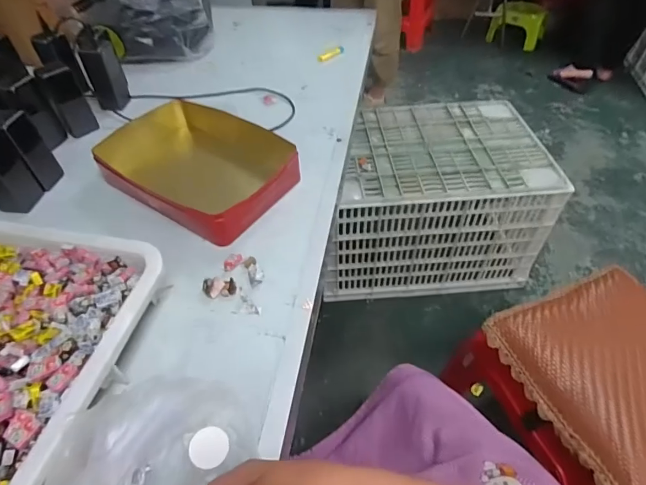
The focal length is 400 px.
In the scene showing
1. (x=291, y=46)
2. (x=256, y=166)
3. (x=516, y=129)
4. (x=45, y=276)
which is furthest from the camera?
(x=516, y=129)

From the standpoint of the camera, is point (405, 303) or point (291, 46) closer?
point (291, 46)

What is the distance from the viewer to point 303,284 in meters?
0.54

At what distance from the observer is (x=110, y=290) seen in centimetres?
47.7

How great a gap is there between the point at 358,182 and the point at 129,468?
2.686ft

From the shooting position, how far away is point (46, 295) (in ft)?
1.57

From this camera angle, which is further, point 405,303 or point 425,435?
point 405,303

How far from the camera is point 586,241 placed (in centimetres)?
144.8

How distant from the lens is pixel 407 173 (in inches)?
41.92

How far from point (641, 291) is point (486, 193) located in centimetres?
41.7

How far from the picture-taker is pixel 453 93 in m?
2.20

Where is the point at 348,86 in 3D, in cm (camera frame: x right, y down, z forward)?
(5.8, -35.5, 90.8)

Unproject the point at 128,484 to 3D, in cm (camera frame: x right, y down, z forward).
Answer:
(-18.4, 22.9, 37.6)

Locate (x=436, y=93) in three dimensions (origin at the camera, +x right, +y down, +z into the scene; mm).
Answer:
(617, -808, 2168)

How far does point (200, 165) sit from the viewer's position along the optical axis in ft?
2.44

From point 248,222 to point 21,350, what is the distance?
0.31 meters

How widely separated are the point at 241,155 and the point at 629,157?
190.2 cm

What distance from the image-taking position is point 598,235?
1.48m

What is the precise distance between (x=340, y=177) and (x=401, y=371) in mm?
340

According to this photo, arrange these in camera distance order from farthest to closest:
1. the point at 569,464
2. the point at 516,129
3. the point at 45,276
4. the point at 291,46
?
the point at 516,129 → the point at 291,46 → the point at 569,464 → the point at 45,276

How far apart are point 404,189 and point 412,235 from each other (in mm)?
146

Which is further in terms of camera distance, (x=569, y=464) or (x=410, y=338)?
(x=410, y=338)

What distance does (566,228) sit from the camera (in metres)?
1.50
